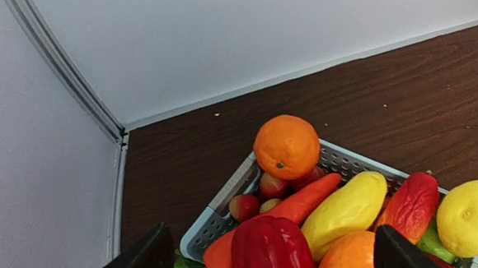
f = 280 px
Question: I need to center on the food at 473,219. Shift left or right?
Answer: Should be right.

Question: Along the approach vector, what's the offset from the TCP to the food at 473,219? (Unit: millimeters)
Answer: Around 57 millimeters forward.

